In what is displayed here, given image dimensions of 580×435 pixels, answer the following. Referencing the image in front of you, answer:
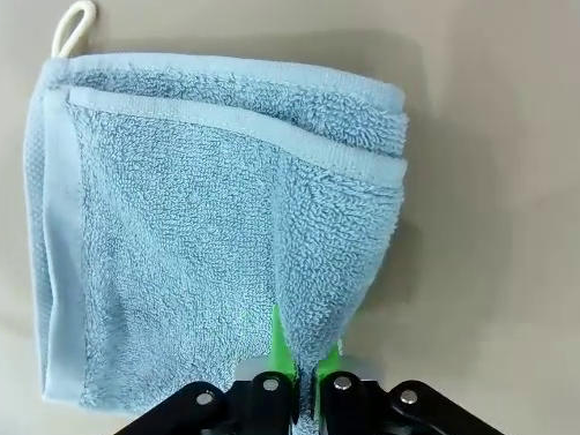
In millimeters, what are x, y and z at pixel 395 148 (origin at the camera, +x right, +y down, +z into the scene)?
(30, -20, 117)

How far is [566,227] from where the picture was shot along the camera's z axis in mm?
121

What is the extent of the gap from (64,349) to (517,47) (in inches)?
9.01

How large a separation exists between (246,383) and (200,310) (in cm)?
6.5

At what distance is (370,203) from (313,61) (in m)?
0.055

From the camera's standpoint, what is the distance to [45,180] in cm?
16.9

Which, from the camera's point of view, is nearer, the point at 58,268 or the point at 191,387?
the point at 191,387

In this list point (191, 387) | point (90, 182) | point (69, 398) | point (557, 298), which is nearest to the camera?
point (191, 387)

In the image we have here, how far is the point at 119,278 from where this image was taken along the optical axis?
17.6cm

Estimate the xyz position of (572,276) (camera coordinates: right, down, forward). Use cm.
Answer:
(10.0, 2.1, 12.4)

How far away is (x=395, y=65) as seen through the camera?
127 mm

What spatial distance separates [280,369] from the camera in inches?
4.60

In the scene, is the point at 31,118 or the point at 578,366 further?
the point at 31,118

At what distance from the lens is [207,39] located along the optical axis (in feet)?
0.485

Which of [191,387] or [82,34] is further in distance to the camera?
[82,34]

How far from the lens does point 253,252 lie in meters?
0.153

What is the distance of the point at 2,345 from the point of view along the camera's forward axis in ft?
1.037

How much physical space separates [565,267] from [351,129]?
0.295ft

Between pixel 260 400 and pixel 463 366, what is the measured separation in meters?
0.093

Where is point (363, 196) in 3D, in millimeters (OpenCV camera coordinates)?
(20, -6, 115)

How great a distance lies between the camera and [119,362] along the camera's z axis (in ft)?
0.609

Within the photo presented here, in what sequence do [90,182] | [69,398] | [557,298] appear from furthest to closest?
[69,398] > [90,182] > [557,298]

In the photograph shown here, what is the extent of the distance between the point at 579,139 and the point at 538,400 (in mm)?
108
